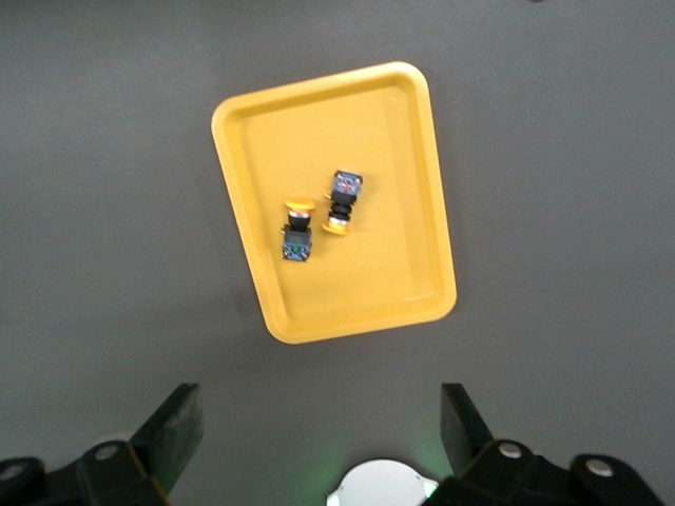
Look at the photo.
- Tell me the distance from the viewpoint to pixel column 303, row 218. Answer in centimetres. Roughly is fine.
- Roughly 52 cm.
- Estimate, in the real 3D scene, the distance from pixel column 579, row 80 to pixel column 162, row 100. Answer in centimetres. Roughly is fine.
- Roughly 52 cm.
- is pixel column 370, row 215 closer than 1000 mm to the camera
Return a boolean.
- True
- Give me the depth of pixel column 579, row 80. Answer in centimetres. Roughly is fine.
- Roughly 49 cm.
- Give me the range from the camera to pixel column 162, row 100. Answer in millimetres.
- Roughly 519 mm.
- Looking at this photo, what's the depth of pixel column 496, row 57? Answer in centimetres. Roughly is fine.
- Roughly 49 cm.
